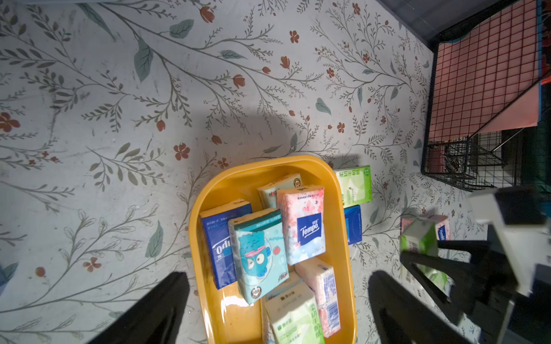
### Which sits in front relative to the camera, the storage box at [195, 226] or the spot at pixel [333, 47]?
the storage box at [195, 226]

### What's the camera depth reading for the spot at pixel [300, 317]?
199mm

### Camera-to-spot at pixel [494, 275] range?
186mm

### What is the direct line distance between the spot at pixel [311, 200] and the storage box at [195, 226]?
116mm

### quick q: the spot at pixel [311, 200] under 300mm from the cam? Answer yes or no.
yes

